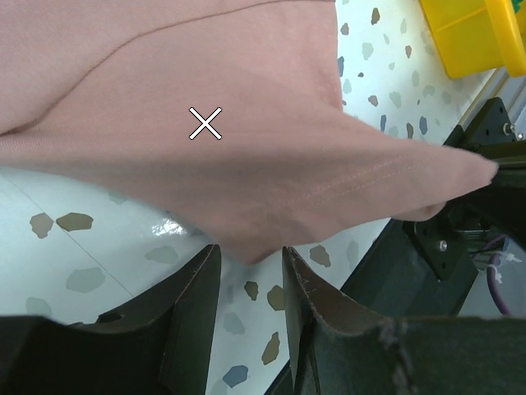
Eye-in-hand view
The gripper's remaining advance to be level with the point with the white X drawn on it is 6.0 centimetres.
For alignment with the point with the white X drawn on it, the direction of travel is left.
